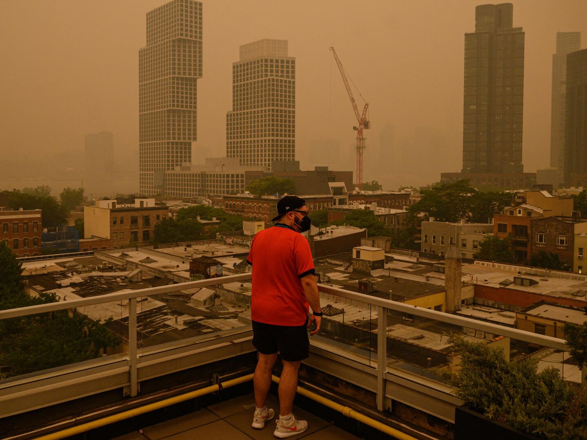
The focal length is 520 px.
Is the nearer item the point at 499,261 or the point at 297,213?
the point at 297,213

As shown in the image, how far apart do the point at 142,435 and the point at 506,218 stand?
42.2 m

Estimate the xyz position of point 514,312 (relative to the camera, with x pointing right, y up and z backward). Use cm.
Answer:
(1148, -483, -2714)

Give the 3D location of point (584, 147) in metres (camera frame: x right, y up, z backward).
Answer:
(39.88, 9.97, -71.54)

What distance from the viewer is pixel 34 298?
22818 millimetres

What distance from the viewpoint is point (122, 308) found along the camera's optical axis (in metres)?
2.50

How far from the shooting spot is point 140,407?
2425 mm

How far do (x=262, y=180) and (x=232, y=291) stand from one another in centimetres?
6729

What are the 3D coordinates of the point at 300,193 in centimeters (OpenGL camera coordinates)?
(88, 352, -6839)

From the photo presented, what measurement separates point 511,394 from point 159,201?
6415 centimetres

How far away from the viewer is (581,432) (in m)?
1.61

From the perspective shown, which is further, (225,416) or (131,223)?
(131,223)

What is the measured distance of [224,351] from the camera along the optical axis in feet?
9.53

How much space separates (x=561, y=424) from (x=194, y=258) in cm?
3551

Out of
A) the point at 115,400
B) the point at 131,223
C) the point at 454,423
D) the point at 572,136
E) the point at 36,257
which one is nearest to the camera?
the point at 454,423

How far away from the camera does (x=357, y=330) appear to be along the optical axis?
2.67 m

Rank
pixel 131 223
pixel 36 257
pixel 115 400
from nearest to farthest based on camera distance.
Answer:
pixel 115 400 < pixel 36 257 < pixel 131 223

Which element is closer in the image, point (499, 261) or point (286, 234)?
point (286, 234)

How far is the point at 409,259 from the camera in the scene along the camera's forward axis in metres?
39.8

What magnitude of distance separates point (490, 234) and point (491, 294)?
591 inches

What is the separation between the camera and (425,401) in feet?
7.39

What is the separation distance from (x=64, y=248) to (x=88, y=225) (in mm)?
6936

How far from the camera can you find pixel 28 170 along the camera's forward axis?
7908 cm
